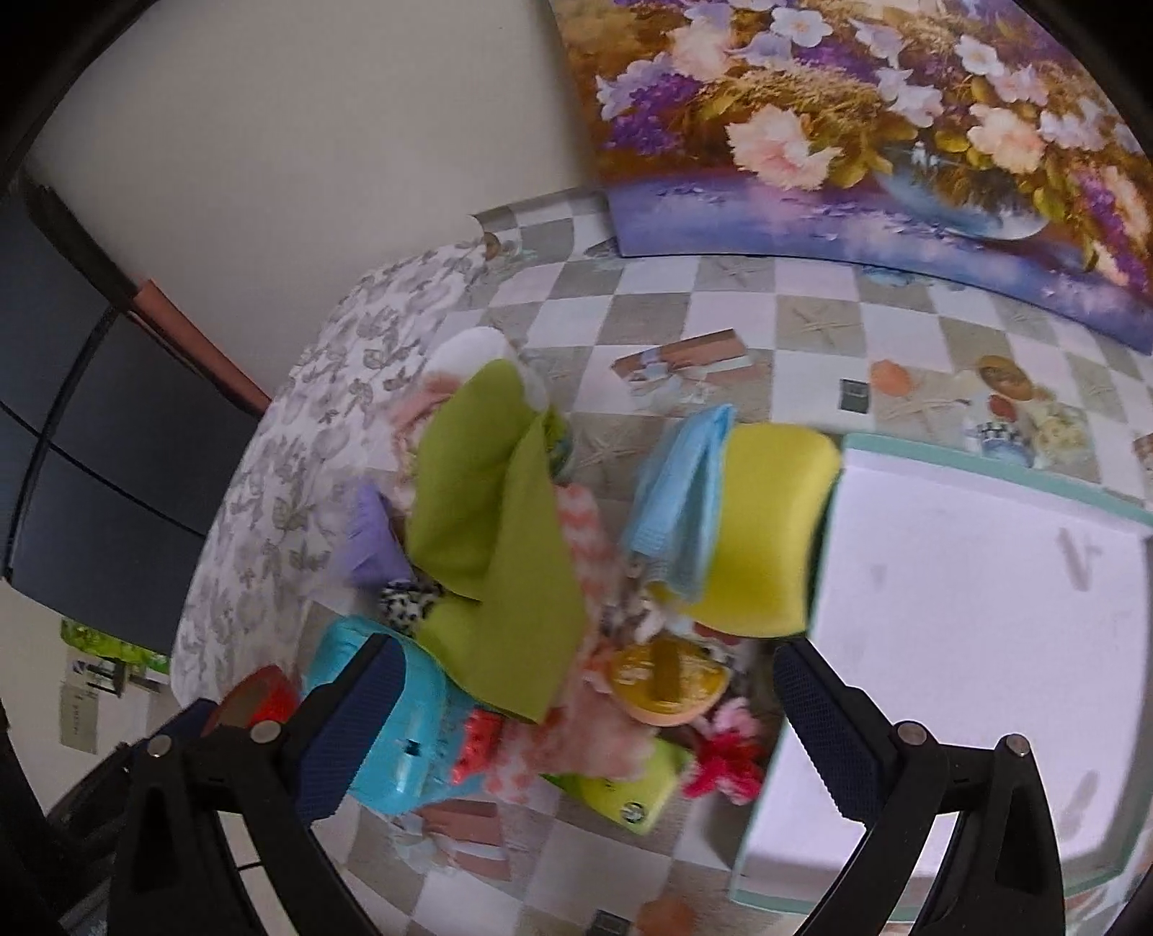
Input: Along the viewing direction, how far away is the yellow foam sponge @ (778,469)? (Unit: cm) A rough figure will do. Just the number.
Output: 18
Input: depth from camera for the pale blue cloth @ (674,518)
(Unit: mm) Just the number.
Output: 177
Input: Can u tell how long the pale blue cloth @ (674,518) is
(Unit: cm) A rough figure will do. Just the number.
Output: 8
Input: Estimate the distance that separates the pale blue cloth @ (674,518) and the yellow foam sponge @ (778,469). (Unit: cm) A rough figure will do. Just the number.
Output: 5
